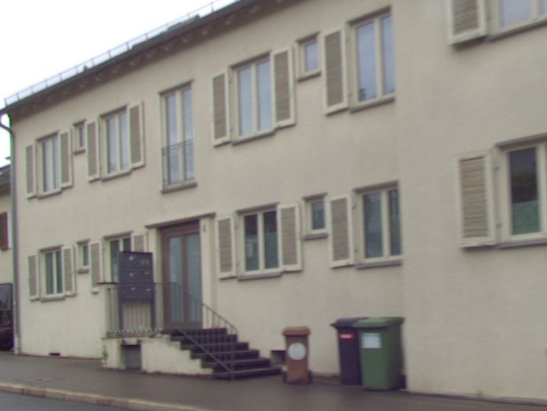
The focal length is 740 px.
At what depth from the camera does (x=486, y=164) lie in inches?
376

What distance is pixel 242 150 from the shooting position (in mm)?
14776

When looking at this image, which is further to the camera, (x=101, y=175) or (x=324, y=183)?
(x=101, y=175)

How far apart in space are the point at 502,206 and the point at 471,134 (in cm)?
107

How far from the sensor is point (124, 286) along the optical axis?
50.7ft

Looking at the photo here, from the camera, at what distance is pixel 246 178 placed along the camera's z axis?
48.0 feet

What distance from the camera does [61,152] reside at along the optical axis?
19.3m

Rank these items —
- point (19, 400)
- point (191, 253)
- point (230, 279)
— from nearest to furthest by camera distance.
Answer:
point (19, 400)
point (230, 279)
point (191, 253)

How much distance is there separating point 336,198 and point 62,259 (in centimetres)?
888

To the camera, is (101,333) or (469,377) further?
(101,333)

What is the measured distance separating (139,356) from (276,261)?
3250mm

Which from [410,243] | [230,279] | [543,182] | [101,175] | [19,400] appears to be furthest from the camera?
[101,175]

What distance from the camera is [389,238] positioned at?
40.2 feet

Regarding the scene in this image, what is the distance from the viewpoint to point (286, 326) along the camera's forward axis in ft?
44.5

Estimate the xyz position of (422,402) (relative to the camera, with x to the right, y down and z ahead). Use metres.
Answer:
(2.01, 2.57, 9.71)

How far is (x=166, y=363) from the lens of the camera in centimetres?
1374

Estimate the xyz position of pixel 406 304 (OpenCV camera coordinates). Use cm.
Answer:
(188, 135, 1038)

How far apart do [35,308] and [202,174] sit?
23.5 feet

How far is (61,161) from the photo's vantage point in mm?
19313

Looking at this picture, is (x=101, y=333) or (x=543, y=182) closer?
(x=543, y=182)

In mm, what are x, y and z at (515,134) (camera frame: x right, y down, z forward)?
(3086, -877, 9478)

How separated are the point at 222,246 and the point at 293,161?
2350mm

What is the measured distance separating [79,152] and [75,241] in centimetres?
213
